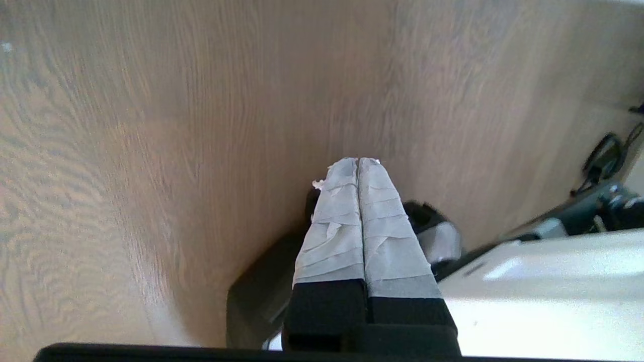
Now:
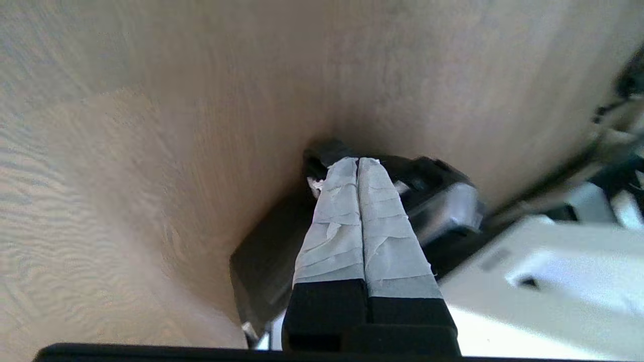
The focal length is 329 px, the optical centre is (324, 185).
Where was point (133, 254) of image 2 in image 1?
[141, 273]
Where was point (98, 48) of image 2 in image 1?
[159, 84]
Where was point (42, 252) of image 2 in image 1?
[63, 257]
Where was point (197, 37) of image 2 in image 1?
[235, 86]
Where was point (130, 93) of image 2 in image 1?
[174, 123]
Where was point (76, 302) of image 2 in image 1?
[76, 318]
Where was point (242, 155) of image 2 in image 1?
[254, 190]
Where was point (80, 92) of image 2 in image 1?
[136, 117]
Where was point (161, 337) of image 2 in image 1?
out of view
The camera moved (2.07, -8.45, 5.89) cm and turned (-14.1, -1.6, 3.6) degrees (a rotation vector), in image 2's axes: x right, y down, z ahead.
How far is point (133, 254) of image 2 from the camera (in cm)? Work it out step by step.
Match in image 1: (141, 273)
Lens distortion: small
Corrected for the turn = (141, 273) rotated by (14.1, 1.6, -3.6) degrees = (162, 200)
Disparity in y = 200 - 254 = -54 px
Pixels from centre = 200 - 185 = 15 px
Depth = (focal length * move down - pixels from centre * move ahead) / disparity = (329 * (-8.45) - 15 * 5.89) / (-54) = (-2780.05 - 88.35) / (-54) = -2868.4 / (-54) = 53.1 cm
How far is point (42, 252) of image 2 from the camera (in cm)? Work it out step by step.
Match in image 1: (63, 257)
Lens distortion: small
Corrected for the turn = (63, 257) rotated by (14.1, 1.6, -3.6) degrees = (87, 189)
Disparity in y = 189 - 252 = -63 px
Pixels from centre = 189 - 185 = 4 px
Depth = (focal length * move down - pixels from centre * move ahead) / disparity = (329 * (-8.45) - 4 * 5.89) / (-63) = (-2780.05 - 23.56) / (-63) = -2803.61 / (-63) = 44.5 cm
